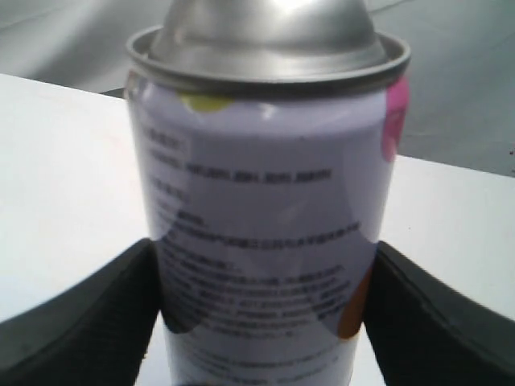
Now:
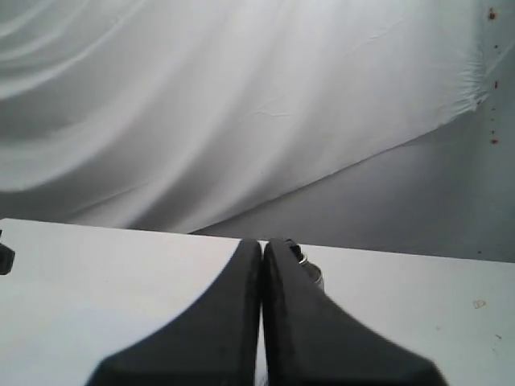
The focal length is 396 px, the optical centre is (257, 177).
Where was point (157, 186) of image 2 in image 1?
[75, 19]
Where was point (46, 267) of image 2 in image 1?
out of view
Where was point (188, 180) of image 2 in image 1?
[122, 14]
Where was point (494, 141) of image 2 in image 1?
out of view
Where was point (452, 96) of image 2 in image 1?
out of view
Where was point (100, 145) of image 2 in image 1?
out of view
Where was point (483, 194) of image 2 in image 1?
out of view
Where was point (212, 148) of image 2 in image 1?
out of view
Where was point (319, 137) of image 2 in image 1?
out of view
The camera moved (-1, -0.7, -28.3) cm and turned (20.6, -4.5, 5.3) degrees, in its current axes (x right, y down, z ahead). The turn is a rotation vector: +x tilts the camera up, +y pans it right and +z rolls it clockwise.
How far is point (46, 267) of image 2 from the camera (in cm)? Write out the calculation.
In image 1: out of view, so can't triangulate
Estimated depth ≈ 75.3 cm
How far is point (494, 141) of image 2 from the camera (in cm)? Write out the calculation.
In image 1: out of view, so can't triangulate
Estimated depth ≈ 88.4 cm
